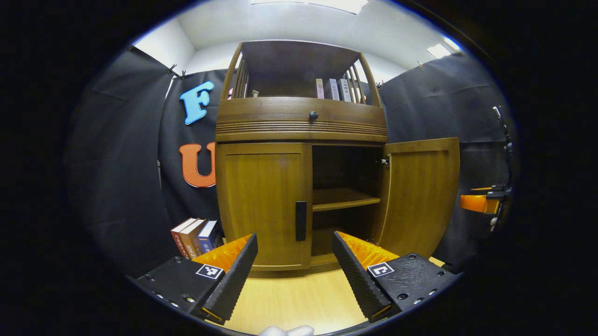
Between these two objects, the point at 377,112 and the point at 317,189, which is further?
the point at 317,189

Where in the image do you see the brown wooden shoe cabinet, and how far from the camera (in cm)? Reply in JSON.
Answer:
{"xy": [299, 126], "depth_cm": 39.0}

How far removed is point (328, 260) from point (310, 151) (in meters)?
0.480

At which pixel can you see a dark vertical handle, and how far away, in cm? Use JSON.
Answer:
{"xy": [301, 220], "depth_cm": 40.3}

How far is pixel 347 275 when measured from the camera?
0.086m

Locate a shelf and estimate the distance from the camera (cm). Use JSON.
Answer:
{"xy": [343, 198], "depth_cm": 50.8}

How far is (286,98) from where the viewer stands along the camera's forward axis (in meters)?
0.383

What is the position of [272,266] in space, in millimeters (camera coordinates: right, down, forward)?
(-87, 397, 426)

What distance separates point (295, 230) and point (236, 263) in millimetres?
352

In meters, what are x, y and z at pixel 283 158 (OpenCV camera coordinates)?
(-0.034, -0.032, 0.392)

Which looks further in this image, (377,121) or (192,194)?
(192,194)

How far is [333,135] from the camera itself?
15.87 inches

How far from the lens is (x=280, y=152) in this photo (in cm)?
38.8

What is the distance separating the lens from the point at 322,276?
45.3 cm

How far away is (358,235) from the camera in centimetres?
60.0

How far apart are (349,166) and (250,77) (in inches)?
30.44

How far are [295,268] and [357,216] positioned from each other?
0.377 metres

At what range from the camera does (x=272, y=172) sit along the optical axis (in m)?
0.390

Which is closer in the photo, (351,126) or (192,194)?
(351,126)

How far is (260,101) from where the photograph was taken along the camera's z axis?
0.372 metres
